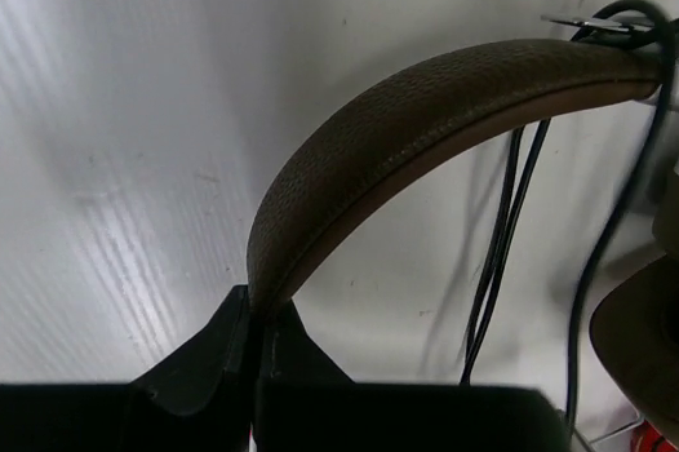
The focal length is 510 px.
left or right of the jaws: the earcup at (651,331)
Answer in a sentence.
The side of the gripper that the earcup at (651,331) is on is the right.

